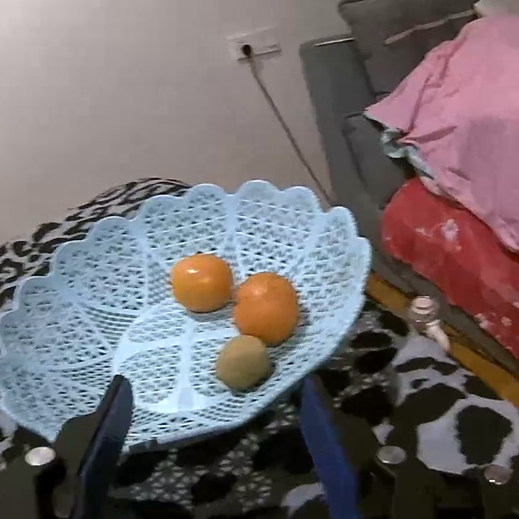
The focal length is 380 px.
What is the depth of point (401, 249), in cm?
108.6
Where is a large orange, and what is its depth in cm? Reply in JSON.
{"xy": [201, 279], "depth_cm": 23.1}
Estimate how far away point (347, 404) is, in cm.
16.2
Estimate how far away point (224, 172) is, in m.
1.25
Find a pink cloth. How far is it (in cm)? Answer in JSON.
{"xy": [508, 112], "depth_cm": 57.6}
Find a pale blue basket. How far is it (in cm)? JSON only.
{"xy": [103, 315], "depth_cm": 26.2}
